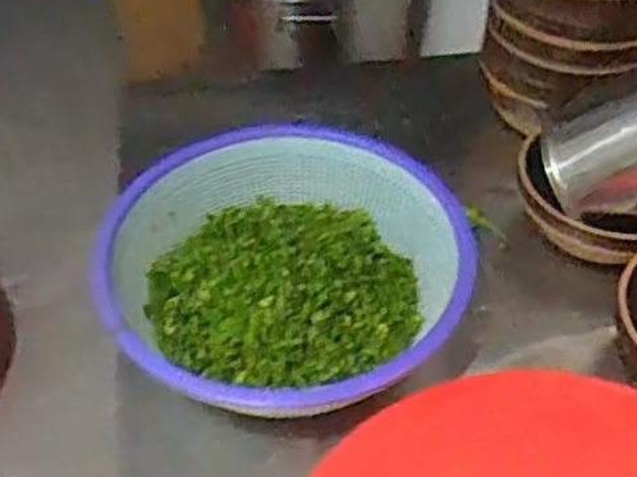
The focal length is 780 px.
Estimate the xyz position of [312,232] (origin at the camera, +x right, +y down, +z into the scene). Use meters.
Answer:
(-0.005, -0.005, 0.693)

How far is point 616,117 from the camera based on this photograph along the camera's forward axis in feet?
2.211

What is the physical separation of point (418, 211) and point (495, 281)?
10.5 centimetres

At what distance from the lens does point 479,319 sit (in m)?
0.770

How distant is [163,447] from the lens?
62.3 centimetres

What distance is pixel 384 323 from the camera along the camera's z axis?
0.661m

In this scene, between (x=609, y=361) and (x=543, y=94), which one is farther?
(x=543, y=94)

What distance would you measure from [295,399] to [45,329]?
1376mm

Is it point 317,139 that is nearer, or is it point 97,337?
point 317,139

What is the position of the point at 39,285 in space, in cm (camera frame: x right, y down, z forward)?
(-62.7, 10.7, 179.0)

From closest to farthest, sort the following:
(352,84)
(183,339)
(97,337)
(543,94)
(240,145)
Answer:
(183,339) → (240,145) → (543,94) → (352,84) → (97,337)

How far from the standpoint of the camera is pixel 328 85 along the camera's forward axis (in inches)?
46.02

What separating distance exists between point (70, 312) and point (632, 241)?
4.479 ft

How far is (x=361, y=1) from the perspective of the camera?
142.2 cm

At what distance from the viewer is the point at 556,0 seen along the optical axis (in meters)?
0.765

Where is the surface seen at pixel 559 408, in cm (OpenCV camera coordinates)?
(18.1, 12.8, 57.5)

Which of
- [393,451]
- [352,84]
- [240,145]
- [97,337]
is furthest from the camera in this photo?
[97,337]

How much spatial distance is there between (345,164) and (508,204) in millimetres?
186

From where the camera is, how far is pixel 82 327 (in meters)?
1.756

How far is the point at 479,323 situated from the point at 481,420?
0.215m

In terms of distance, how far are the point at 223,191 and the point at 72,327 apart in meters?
1.146

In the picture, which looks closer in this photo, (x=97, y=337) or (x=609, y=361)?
(x=609, y=361)

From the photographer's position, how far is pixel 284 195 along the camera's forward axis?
756mm
